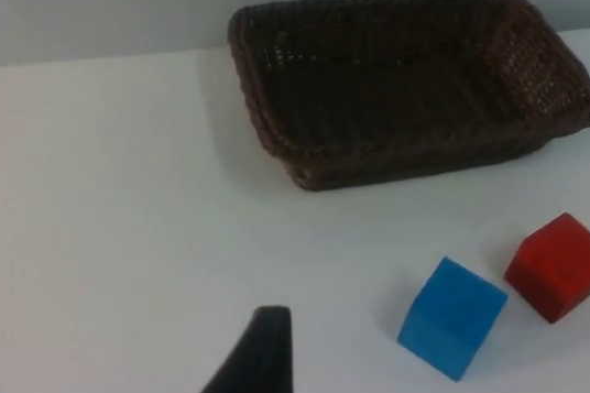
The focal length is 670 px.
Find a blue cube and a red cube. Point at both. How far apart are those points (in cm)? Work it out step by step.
Blue cube: at (450, 319), depth ≈ 43.1 cm
Red cube: at (560, 264), depth ≈ 47.0 cm
Offset in the image plane ≈ 8.9 cm
Depth offset = 47.0 - 43.1 = 3.9 cm
Distance = √(offset in the image plane² + depth offset²) = √(8.9² + 3.9²) = 9.7 cm
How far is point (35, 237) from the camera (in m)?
0.504
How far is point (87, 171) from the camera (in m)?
0.550
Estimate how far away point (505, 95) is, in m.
0.636
